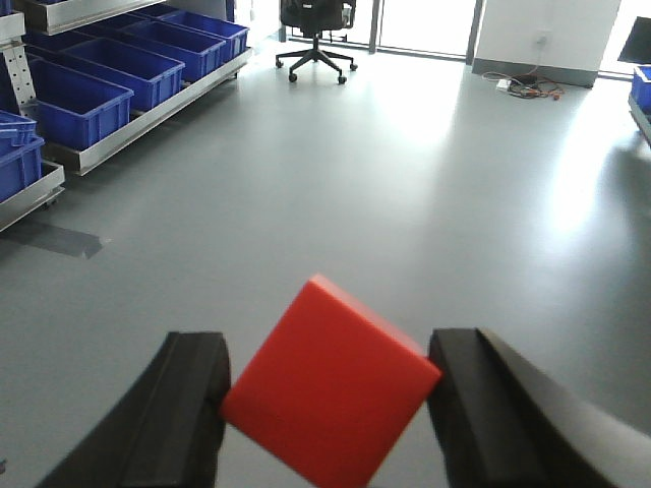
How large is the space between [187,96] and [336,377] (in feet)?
9.237

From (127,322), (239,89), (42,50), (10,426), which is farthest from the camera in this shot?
(239,89)

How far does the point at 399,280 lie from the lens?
1.772 m

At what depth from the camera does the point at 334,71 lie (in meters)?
3.860

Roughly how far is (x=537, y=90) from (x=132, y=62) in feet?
8.909

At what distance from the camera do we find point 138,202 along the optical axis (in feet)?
6.976

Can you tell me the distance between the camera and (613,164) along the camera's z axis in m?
2.654

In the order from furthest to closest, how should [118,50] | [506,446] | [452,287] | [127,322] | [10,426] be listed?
[118,50] > [452,287] > [127,322] > [10,426] > [506,446]

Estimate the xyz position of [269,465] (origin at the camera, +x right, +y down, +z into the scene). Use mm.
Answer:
(-130, 557, 1177)

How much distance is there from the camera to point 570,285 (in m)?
1.787

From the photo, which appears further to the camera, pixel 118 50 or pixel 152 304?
pixel 118 50

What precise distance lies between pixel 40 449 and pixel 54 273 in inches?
27.30

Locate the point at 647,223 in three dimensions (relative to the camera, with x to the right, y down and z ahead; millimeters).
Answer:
(1376, -15, 2161)

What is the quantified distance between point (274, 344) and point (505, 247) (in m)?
1.992

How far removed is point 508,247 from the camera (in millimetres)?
1968

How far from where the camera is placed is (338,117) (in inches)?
121.30

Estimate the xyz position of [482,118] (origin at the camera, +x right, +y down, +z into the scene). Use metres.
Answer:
(0.985, -0.679, 3.152)

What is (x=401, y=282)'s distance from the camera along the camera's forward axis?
69.37 inches

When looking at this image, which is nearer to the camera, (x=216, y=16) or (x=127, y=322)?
(x=127, y=322)

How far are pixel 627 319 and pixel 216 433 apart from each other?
1854mm

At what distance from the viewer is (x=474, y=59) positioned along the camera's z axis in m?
3.965

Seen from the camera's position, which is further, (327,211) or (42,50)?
(42,50)

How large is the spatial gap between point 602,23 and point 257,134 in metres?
2.673
